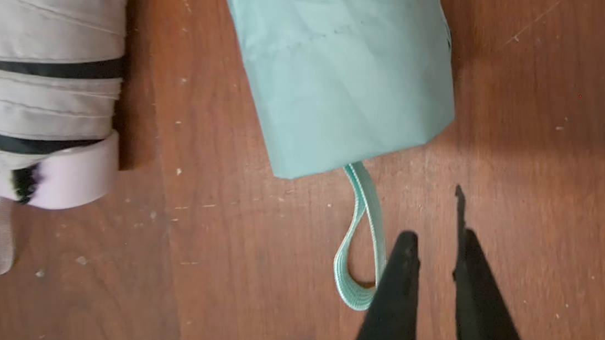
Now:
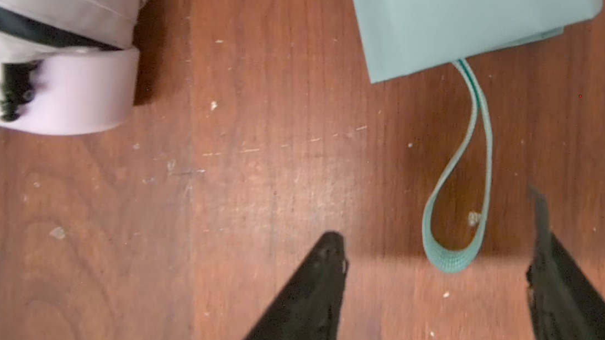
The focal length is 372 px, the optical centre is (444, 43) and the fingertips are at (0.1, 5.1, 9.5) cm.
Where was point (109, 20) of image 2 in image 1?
[86, 123]
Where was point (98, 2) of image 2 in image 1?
[74, 115]
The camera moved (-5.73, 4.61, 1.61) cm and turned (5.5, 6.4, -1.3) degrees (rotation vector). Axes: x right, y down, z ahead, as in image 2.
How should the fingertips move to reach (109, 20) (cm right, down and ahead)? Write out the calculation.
In image 1: (86, 123)
Lens distortion: small
Without the rotation = (86, 123) rotated by (-5.5, -6.4, 1.3) degrees = (-19, 164)
Shift in y = 164 − 20 = 144 px
Pixels from centre = 164 − 43 = 121 px
Depth = (focal length × move down − pixels from centre × move ahead) / shift = (372 × 4.61 − 121 × 1.61) / 144 = (1714.92 − 194.81) / 144 = 1520.11 / 144 = 10.6 cm
Right of the camera = (x − centre x) × depth / focal length = (109 − 444) × 10.6 / 372 = -9.5 cm
Down from the camera = (y − centre y) × depth / focal length = (20 − 43) × 10.6 / 372 = -0.7 cm
From the fingertips = (right, down, depth) − fingertips = (-9.5, -0.7, 10.6) − (0.1, 5.1, 9.5) = (-9.6, -5.8, 1.1) cm
Would the fingertips close on that exact spot? no
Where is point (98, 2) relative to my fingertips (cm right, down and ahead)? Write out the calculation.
In image 1: (74, 115)
Lens distortion: small
Without the rotation = (74, 115) rotated by (-5.5, -6.4, 1.3) degrees = (-33, 155)
Shift in y = 155 − 2 = 153 px
Pixels from centre = 155 − 43 = 112 px
Depth = (focal length × move down − pixels from centre × move ahead) / shift = (372 × 4.61 − 112 × 1.61) / 153 = (1714.92 − 180.32) / 153 = 1534.6 / 153 = 10.0 cm
Right of the camera = (x − centre x) × depth / focal length = (98 − 444) × 10.0 / 372 = -9.3 cm
Down from the camera = (y − centre y) × depth / focal length = (2 − 43) × 10.0 / 372 = -1.1 cm
From the fingertips = (right, down, depth) − fingertips = (-9.3, -1.1, 10.0) − (0.1, 5.1, 9.5) = (-9.4, -6.2, 0.5) cm
Would the fingertips close on that exact spot? no
